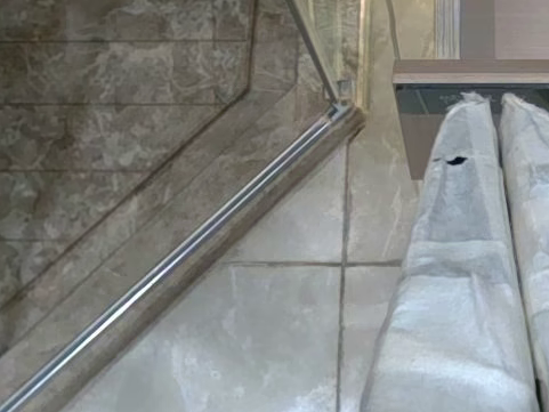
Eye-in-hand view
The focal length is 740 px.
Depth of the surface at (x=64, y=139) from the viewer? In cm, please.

79.7 centimetres.

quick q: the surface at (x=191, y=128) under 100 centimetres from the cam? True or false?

True.

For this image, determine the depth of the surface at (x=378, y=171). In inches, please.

29.6 inches.

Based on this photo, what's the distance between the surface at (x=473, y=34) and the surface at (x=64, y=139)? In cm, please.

43.8 centimetres.

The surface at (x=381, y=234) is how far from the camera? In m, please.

0.739 metres.

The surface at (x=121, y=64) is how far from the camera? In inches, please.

31.8 inches.

